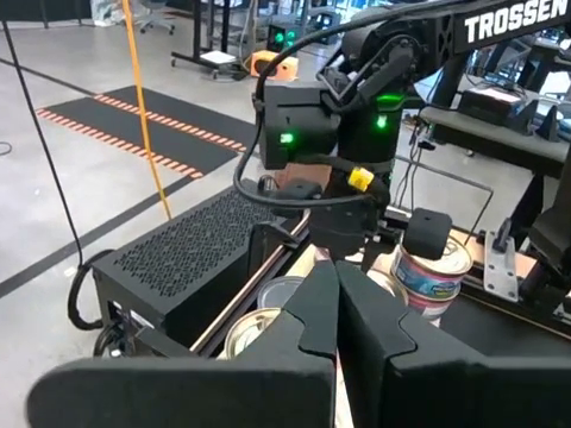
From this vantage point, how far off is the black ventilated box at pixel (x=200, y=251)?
It's 38.8 in away.
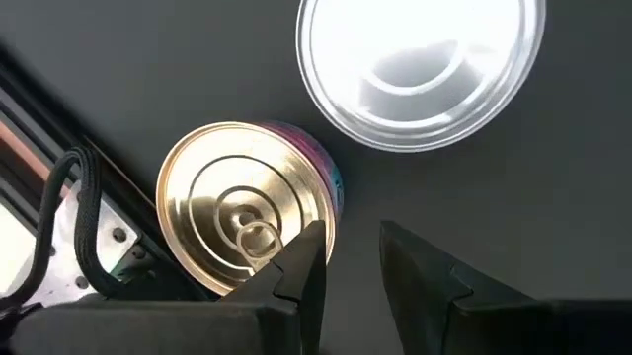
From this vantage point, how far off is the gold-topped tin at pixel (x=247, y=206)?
It's 5.1 in away.
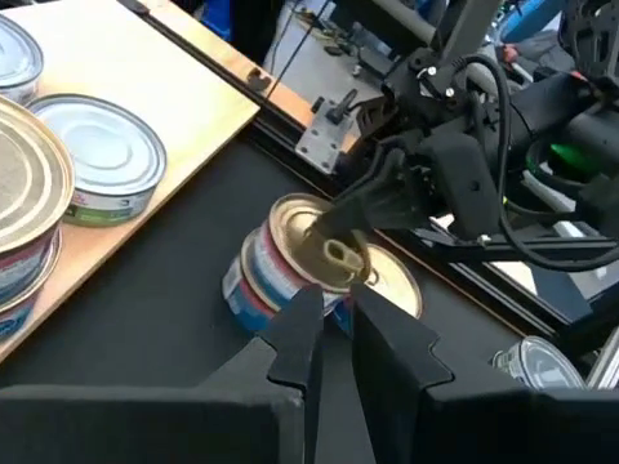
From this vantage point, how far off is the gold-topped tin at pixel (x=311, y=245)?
It's 11.0 in away.
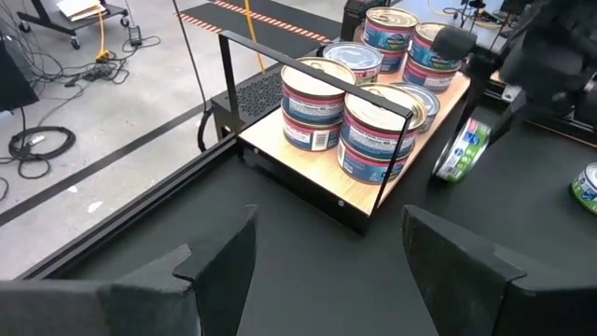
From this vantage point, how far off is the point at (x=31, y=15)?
It's 94.3 in away.
